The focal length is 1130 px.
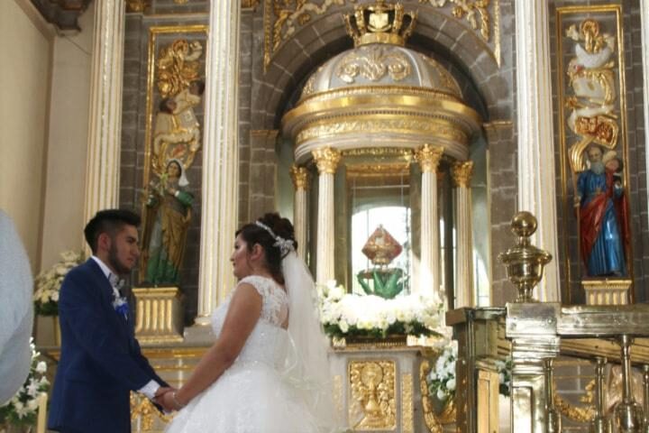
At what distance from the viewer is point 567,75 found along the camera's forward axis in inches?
495

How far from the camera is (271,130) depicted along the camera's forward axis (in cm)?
1280

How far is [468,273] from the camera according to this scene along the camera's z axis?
40.0 feet

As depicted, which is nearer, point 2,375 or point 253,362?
point 2,375

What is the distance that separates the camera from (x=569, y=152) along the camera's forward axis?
1233 cm

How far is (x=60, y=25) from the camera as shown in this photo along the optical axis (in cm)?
1327

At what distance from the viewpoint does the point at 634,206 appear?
39.6ft

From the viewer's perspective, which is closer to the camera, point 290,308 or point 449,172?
point 290,308

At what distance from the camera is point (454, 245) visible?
12352 millimetres

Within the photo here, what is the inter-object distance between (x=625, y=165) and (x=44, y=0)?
6805 millimetres

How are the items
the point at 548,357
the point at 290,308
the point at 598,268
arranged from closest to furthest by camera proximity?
the point at 548,357, the point at 290,308, the point at 598,268

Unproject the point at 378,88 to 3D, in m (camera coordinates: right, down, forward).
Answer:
(0.56, -1.32, 11.73)

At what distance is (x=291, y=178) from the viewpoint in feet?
41.5

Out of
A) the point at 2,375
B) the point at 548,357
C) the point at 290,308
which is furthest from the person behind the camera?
the point at 290,308

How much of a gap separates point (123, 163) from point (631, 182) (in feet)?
18.3

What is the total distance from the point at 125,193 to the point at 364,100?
115 inches

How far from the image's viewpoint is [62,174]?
42.2ft

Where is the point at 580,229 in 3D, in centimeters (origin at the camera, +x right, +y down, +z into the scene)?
(270, 14, 1195)

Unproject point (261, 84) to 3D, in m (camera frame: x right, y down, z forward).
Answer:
(-0.72, -1.52, 12.98)

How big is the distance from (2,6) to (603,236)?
22.2 feet

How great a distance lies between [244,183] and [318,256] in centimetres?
144

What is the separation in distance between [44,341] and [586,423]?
5811 millimetres

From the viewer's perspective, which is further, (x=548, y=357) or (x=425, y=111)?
(x=425, y=111)
